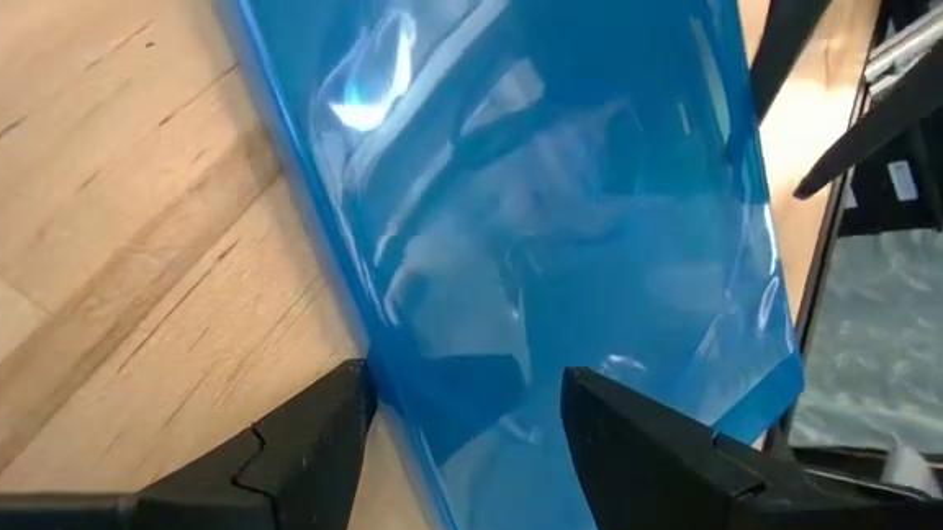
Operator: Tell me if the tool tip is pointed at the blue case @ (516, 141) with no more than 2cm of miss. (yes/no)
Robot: No
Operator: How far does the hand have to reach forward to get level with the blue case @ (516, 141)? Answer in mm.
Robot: 26
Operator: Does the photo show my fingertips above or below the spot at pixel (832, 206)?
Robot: Below
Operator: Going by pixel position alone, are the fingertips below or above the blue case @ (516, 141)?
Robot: Below
